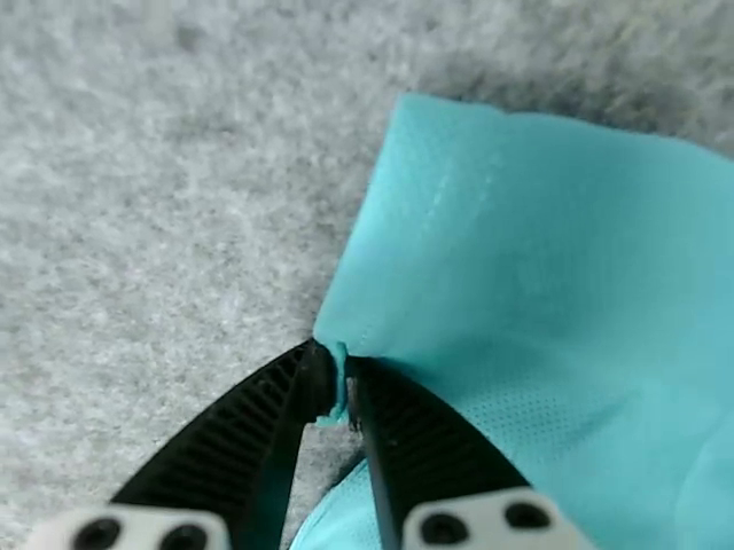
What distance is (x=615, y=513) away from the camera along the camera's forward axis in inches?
5.93

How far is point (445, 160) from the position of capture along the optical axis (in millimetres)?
98

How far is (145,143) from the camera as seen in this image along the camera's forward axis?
95mm

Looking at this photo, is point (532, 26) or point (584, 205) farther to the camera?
point (584, 205)

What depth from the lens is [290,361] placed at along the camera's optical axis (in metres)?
0.120

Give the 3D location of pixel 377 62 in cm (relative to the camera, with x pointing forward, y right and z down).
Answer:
(8.6, 0.4, -3.4)

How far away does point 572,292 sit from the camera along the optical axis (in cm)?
11.4

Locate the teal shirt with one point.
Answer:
[539,264]

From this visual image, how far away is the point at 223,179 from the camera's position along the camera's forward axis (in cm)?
9.9

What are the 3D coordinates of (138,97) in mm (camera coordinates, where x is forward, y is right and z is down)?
(90, -37, -30)

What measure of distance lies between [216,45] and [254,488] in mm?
72

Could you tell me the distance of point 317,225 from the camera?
106 millimetres

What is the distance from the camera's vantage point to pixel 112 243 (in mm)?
108

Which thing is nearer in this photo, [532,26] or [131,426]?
[532,26]

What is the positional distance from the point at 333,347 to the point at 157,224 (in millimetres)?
49

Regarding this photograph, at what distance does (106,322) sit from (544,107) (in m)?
0.103

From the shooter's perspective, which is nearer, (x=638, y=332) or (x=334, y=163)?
(x=334, y=163)

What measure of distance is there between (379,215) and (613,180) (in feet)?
0.146
